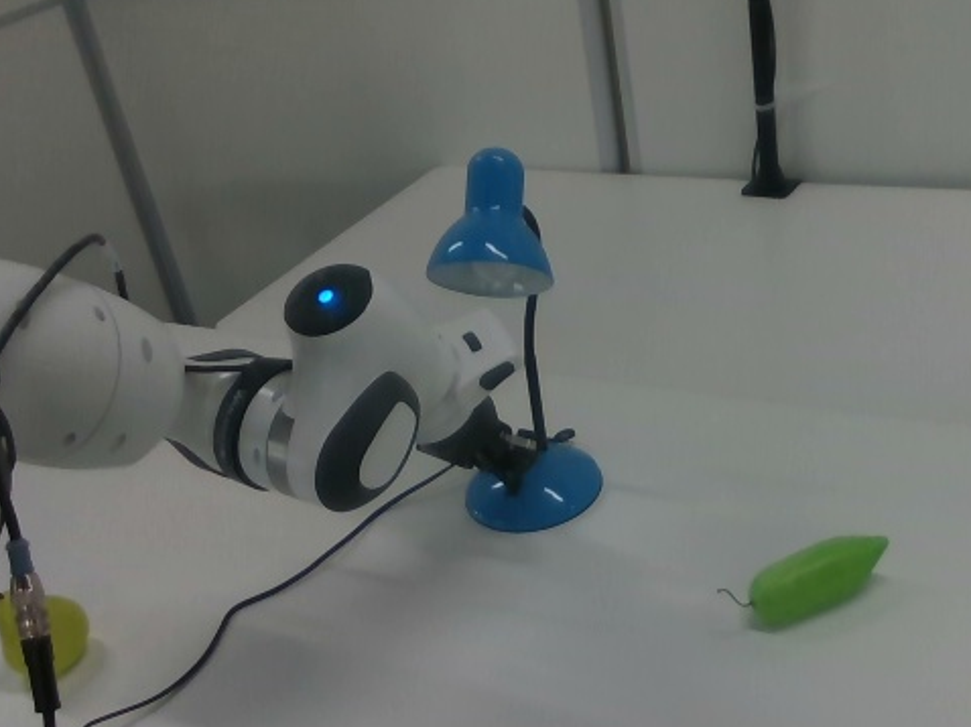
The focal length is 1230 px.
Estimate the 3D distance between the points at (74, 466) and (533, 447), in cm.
46.5
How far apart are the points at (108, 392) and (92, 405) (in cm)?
1.1
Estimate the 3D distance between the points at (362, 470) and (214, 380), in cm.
13.7
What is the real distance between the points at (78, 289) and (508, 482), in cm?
55.8
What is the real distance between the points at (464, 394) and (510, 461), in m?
0.162
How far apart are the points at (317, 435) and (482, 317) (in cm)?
20.5
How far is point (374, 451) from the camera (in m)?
0.915
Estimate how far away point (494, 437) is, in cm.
109.1
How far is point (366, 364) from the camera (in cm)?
90.9
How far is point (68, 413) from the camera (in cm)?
67.2
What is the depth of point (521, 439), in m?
1.114
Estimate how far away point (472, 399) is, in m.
1.023
